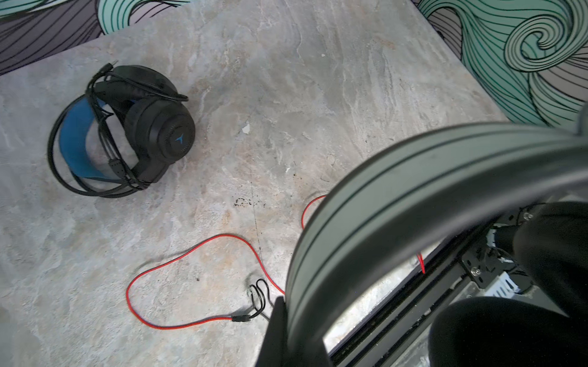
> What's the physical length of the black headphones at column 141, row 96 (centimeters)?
24.7
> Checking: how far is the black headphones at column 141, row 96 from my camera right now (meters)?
0.306
